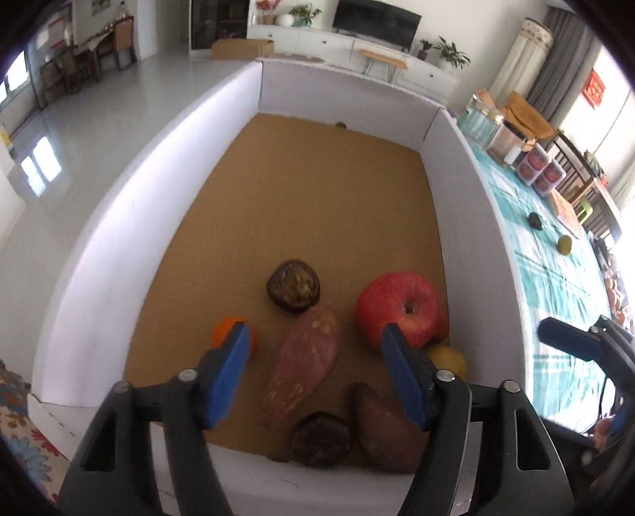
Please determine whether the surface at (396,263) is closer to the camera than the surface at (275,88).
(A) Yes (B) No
(A)
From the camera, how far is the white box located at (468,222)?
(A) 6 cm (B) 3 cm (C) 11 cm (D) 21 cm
(D)
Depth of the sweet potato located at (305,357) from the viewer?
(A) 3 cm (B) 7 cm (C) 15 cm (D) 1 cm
(C)
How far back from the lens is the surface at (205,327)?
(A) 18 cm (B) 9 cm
(A)
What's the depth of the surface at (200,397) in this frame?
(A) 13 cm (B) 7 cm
(B)
